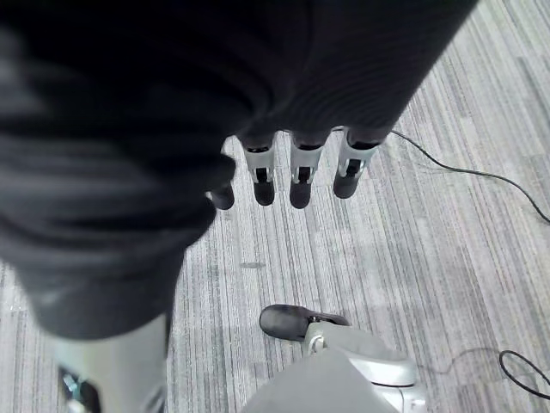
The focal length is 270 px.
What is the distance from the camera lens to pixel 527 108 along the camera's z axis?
0.724m

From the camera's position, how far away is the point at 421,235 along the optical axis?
2.123 ft

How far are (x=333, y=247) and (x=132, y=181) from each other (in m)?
0.619

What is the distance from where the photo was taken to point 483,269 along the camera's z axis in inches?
24.57

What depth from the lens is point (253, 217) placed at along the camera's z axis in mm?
647

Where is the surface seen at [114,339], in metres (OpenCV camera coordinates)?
(-0.039, 0.032, 0.073)

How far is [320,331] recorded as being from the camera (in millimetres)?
432

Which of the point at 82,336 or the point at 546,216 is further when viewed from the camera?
the point at 546,216

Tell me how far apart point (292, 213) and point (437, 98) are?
0.518 m

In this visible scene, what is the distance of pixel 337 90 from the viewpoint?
82 mm

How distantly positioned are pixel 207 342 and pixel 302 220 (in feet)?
1.118

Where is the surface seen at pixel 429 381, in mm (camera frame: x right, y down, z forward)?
(345, 331, 559)

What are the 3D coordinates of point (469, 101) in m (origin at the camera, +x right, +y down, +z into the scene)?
(0.564, -0.320, 0.736)

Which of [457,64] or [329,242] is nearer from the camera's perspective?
[329,242]

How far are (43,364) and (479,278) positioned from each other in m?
0.966

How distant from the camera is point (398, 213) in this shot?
2.150 ft

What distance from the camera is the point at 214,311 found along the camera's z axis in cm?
60.1

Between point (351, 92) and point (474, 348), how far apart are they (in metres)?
0.731

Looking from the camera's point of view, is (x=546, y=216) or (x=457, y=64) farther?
(x=457, y=64)

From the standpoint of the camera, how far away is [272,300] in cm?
60.7

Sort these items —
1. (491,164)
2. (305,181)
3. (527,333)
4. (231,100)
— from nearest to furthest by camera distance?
(231,100) → (305,181) → (527,333) → (491,164)

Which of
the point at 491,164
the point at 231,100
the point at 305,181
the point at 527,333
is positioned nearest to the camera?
the point at 231,100

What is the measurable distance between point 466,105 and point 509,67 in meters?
0.198
